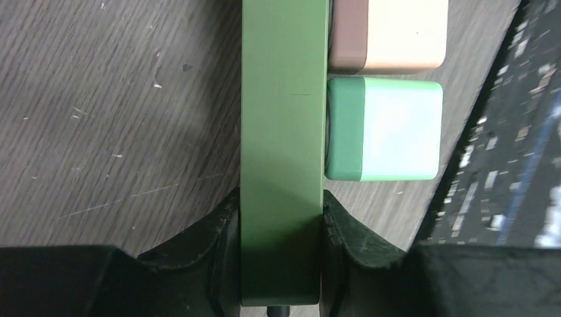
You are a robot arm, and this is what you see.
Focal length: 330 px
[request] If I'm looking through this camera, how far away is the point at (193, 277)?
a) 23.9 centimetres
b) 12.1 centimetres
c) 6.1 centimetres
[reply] c
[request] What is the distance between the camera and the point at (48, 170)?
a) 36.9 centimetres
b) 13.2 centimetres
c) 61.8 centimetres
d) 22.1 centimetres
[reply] b
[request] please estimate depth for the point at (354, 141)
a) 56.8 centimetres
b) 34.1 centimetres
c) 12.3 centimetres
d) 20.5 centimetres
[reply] c
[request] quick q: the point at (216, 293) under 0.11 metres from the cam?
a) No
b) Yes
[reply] b
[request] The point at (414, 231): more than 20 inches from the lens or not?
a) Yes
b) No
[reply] b
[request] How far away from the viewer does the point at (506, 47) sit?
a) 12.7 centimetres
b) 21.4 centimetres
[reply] b
